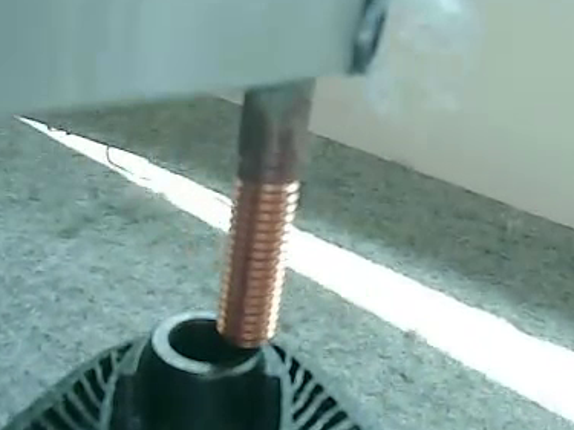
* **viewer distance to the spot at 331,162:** 49.2 cm.
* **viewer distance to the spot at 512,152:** 46.6 cm.
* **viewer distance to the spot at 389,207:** 45.0 cm.
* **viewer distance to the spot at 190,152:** 47.4 cm.
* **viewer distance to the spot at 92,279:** 34.0 cm.
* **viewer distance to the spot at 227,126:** 52.1 cm.
